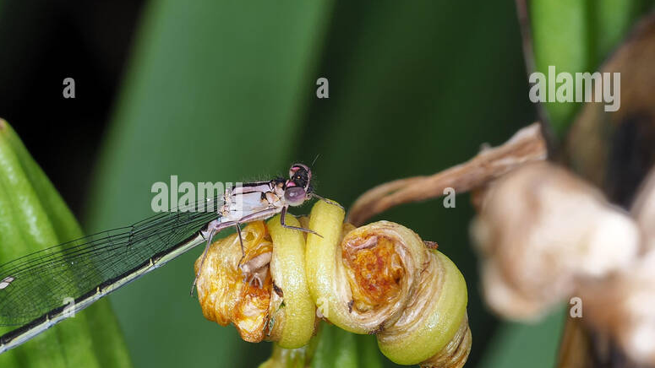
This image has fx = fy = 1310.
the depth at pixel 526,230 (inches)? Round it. Roughly 3 in from the viewpoint.
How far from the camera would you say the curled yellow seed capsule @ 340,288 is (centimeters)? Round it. Depth: 8 cm.
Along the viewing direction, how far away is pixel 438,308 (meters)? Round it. The depth is 0.08 m.
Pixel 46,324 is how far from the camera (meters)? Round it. Its depth is about 0.09 m.
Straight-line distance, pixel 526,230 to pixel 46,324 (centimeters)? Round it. Close to 4 cm.
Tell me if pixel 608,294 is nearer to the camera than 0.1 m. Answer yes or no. yes
